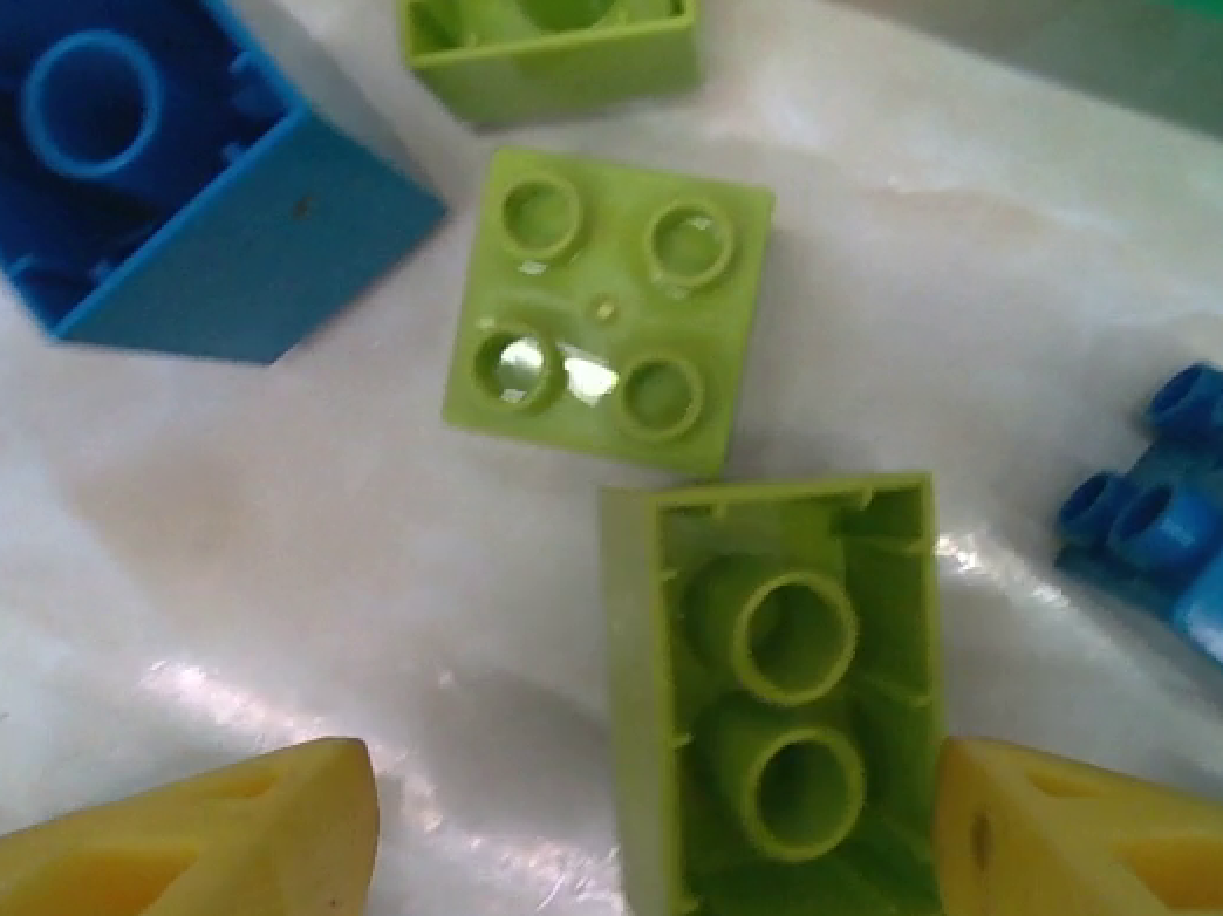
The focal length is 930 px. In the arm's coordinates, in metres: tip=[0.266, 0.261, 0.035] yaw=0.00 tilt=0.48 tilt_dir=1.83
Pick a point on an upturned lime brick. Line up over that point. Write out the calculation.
Upturned lime brick: at (788, 720)
Where the gripper would land: (655, 784)
Offset right in the image ≈ 0.013 m
Offset up in the image ≈ 0.007 m
Image right, in the arm's axes = (cos(yaw), sin(yaw)) = (cos(0.00), sin(0.00)) = (1.000, 0.000)
Image up, in the arm's axes = (-sin(yaw), cos(yaw)) = (0.000, 1.000)
Move = offset right × image right + offset up × image up = 0.013 × (1.000, 0.000) + 0.007 × (0.000, 1.000) = (0.013, 0.007) m
New position = tip + move = (0.266, 0.261) + (0.013, 0.007) = (0.279, 0.268) m
Length of the move = √(0.013² + 0.007²) = 0.015 m
Lined up to begin with (within 0.02 m)? 0.015 < 0.02, so yes
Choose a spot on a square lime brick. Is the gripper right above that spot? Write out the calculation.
Square lime brick: at (610, 310)
Where the gripper would land: (655, 784)
Offset right in the image ≈ -0.006 m
Offset up in the image ≈ 0.049 m
Image right, in the arm's axes = (cos(yaw), sin(yaw)) = (cos(0.00), sin(0.00)) = (1.000, 0.000)
Image up, in the arm's axes = (-sin(yaw), cos(yaw)) = (0.000, 1.000)
Move = offset right × image right + offset up × image up = -0.006 × (1.000, 0.000) + 0.049 × (0.000, 1.000) = (-0.006, 0.049) m
New position = tip + move = (0.266, 0.261) + (-0.006, 0.049) = (0.260, 0.310) m
Length of the move = √((-0.006)² + 0.049²) = 0.049 m
Lined up (within 0.02 m)? 0.049 ≥ 0.02, so no
